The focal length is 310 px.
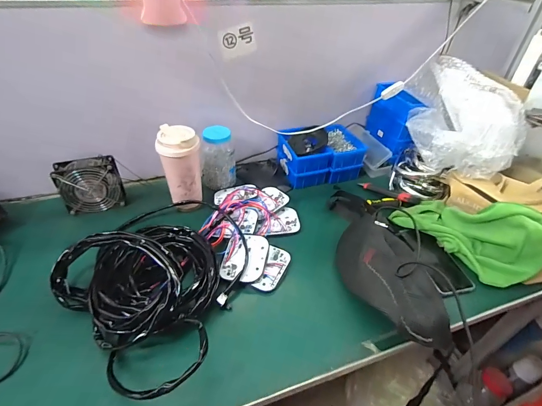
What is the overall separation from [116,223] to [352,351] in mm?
582

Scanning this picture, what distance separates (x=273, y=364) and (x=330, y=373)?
12.6 cm

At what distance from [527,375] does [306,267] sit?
0.842 meters

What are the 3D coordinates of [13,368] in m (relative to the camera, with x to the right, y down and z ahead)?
(-0.388, 0.250, 0.481)

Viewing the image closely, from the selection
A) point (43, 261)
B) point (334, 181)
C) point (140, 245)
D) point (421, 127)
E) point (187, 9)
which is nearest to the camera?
point (140, 245)

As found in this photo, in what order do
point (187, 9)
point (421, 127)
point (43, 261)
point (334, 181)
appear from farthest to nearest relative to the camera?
point (334, 181) → point (421, 127) → point (43, 261) → point (187, 9)

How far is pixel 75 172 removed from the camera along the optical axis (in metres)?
0.693

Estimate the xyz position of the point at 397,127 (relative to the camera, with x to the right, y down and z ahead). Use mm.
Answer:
(340, -204, 839)

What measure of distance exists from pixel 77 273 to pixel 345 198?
60.4 centimetres

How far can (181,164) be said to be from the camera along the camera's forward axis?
0.658m

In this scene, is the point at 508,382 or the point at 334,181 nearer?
the point at 334,181

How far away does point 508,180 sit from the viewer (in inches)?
27.13

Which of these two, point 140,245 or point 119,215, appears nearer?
point 140,245

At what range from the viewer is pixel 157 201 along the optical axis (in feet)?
2.651

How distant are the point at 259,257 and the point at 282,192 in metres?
0.210

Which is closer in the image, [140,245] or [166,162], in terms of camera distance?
[140,245]

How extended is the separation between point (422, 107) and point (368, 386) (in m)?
0.849

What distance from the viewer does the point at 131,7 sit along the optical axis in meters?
0.728

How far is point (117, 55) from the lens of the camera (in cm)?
78.0

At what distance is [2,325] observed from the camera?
0.551 meters

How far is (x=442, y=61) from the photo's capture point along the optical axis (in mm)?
681

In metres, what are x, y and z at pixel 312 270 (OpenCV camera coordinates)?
(0.083, 0.134, 0.622)

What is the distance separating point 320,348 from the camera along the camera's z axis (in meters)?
0.575
